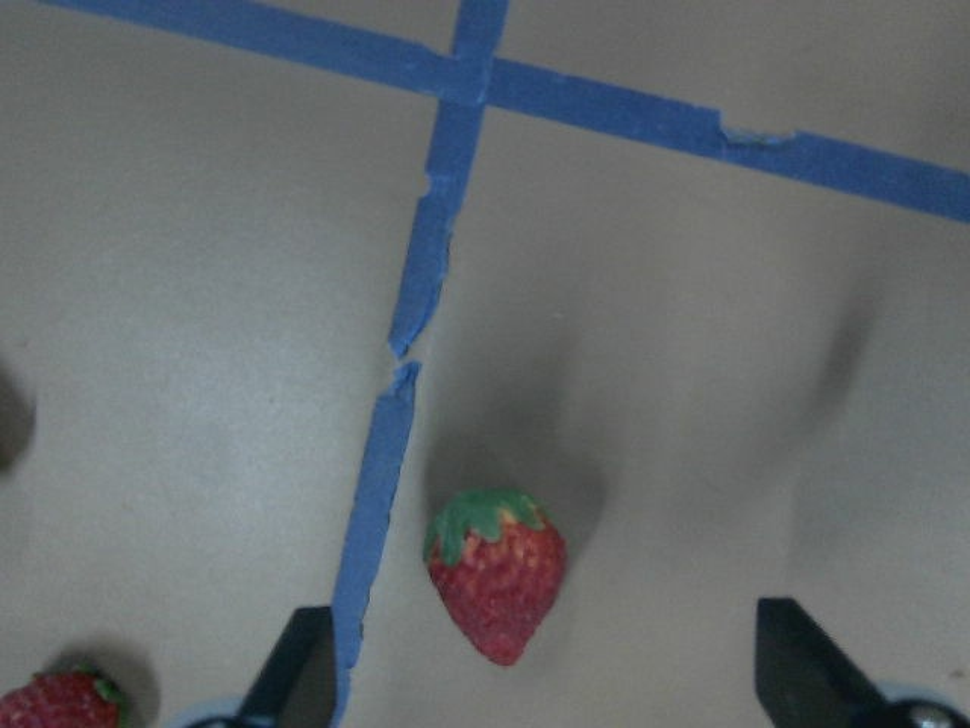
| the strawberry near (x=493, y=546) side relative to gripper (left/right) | Left |
